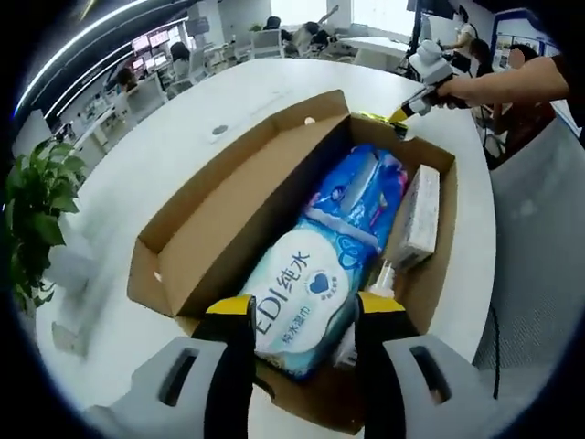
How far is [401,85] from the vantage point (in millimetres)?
521

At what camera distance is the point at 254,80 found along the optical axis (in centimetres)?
58.2

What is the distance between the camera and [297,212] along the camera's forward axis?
20.4 centimetres

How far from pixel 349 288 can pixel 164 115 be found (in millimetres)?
802

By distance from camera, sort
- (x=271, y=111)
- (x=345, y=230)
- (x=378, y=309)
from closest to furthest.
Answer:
1. (x=378, y=309)
2. (x=345, y=230)
3. (x=271, y=111)

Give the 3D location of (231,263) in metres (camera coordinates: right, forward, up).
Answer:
(-0.055, 0.144, -0.041)

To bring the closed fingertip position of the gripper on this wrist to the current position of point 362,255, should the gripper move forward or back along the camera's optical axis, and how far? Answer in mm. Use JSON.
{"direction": "forward", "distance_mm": 40}

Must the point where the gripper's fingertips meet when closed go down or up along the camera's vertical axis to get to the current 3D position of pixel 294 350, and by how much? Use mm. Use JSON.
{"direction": "down", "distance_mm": 52}

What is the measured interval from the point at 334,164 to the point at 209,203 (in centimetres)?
17.1

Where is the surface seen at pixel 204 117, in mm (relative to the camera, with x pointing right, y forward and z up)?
(-269, 448, 266)

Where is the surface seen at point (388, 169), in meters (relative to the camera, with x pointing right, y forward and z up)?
(0.109, 0.218, 0.053)

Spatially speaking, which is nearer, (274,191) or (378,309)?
(378,309)

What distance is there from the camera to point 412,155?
0.21 metres

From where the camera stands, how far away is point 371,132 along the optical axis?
0.743 ft

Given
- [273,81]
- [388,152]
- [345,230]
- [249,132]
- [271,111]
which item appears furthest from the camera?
[273,81]

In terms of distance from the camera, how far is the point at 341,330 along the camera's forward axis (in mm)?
140

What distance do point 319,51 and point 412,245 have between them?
482.3 cm

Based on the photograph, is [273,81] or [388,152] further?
[273,81]

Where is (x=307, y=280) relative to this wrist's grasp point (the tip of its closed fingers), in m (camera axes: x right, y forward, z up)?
(0.008, 0.019, -0.002)

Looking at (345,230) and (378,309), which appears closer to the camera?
(378,309)

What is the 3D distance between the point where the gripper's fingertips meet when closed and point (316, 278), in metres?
0.03

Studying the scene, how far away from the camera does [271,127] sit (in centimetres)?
32.2

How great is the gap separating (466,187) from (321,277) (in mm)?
327

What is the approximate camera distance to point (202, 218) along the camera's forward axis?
0.21 metres

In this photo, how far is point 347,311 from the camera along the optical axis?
140 mm

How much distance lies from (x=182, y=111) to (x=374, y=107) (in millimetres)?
612

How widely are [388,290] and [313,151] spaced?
0.16 metres
